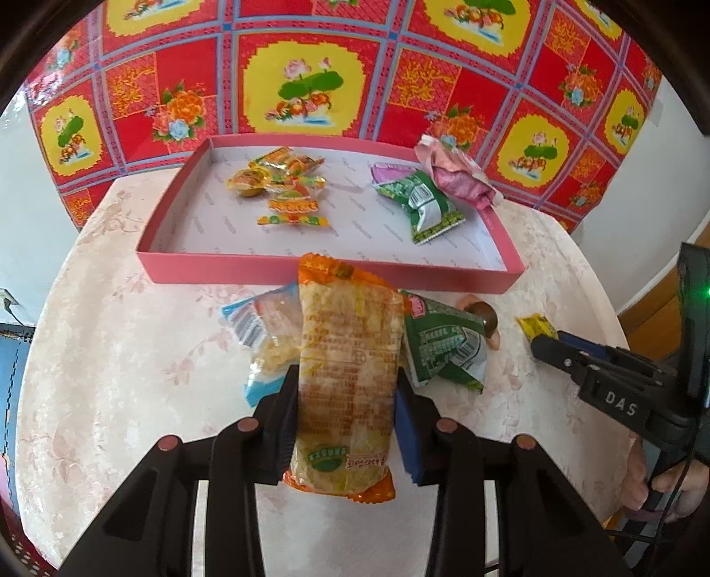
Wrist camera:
camera to the surface at (149,230) distance pls
Use centimeters. Answer in JSON.
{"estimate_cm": 14.5}
Of the surface at (413,268) and the surface at (282,338), which lies nearer to the camera? Answer in JSON.
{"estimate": "surface at (282,338)"}
So how far away from us is the surface at (300,472) in this picture (centimeters)? Answer in JSON.
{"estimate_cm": 9.4}
